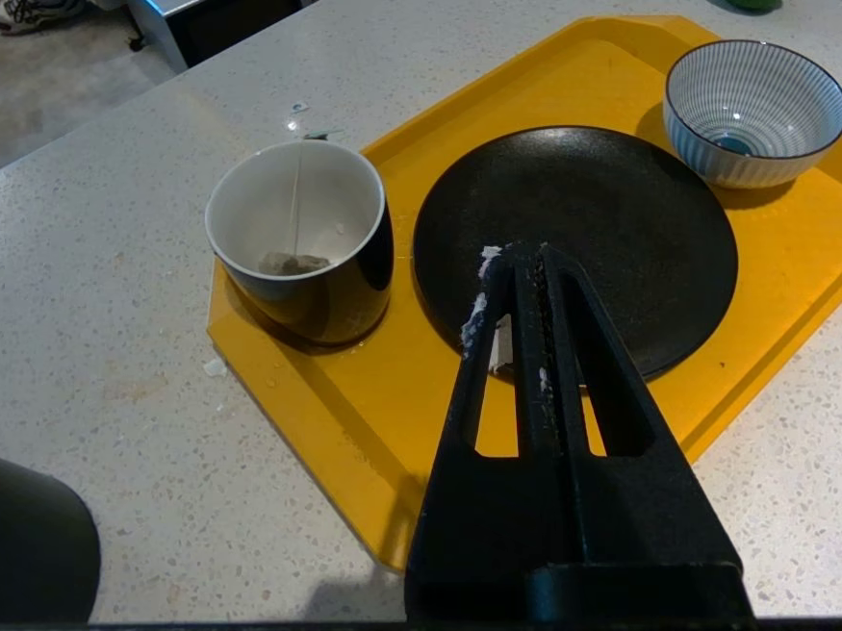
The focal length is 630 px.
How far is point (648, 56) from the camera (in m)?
0.515
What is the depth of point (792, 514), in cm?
32.5
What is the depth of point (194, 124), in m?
0.488
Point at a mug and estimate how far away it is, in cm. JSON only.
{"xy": [301, 237], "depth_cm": 36.8}
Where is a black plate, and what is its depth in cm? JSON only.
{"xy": [574, 228], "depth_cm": 41.5}
